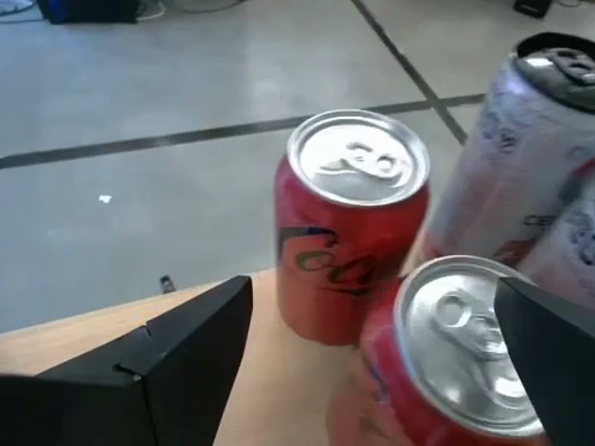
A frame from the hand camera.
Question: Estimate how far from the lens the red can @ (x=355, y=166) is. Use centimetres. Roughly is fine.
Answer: Around 15cm

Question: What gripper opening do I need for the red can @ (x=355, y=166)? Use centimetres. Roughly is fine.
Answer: Around 6cm

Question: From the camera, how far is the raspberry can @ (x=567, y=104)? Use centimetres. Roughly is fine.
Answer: Around 14cm

